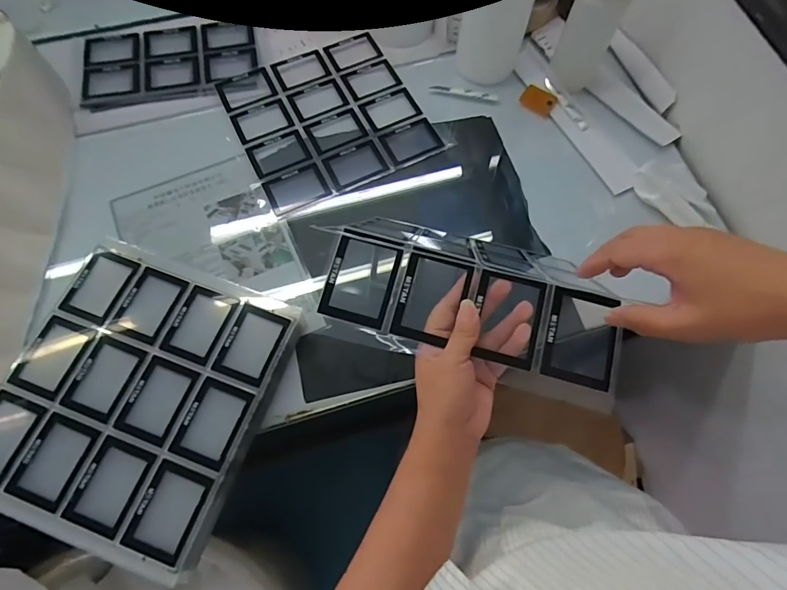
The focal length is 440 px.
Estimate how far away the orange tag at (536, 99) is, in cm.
70.0
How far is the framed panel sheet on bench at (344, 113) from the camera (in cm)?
67.7
